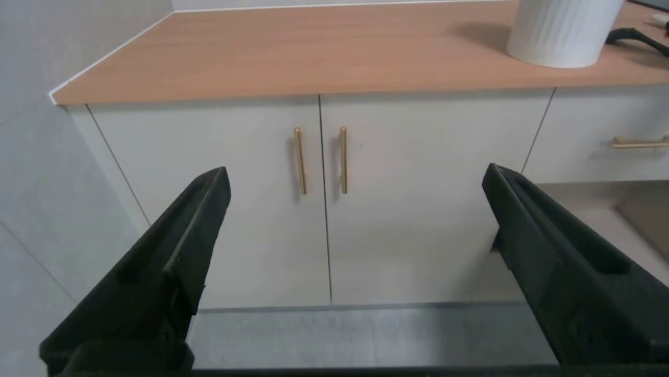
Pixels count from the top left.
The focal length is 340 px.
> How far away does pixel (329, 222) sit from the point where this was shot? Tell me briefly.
Maybe 72.6 centimeters.
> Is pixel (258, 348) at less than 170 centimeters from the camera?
yep
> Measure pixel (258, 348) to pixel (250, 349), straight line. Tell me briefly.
roughly 2.4 centimeters
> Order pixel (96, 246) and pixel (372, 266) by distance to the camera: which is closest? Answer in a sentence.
Pixel (96, 246) is closer to the camera.
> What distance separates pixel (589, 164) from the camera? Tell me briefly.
Roughly 64.6 centimeters from the viewpoint.
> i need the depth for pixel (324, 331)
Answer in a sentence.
That's 101.8 centimeters.
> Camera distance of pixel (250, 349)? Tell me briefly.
Around 98.9 centimeters.
